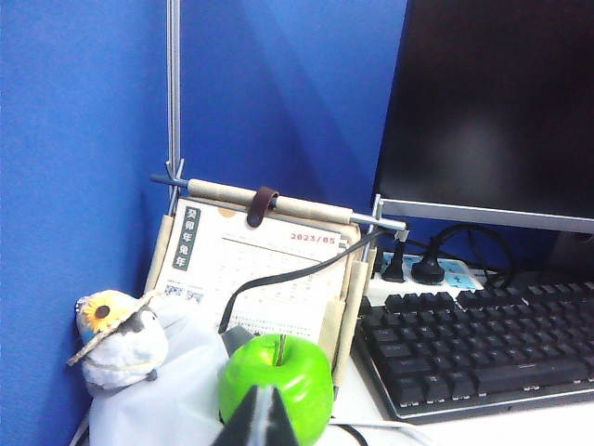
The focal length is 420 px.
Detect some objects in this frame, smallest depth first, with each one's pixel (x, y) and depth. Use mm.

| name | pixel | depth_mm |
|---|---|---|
| white plastic bag | [180, 407] | 278 |
| plush bird toy | [125, 344] | 282 |
| green apple | [297, 366] | 284 |
| white cable | [410, 430] | 343 |
| black keyboard | [438, 357] | 377 |
| desk calendar | [212, 251] | 392 |
| black computer monitor | [490, 117] | 396 |
| black power plug | [426, 271] | 500 |
| black power plug | [393, 272] | 501 |
| white power strip | [458, 277] | 533 |

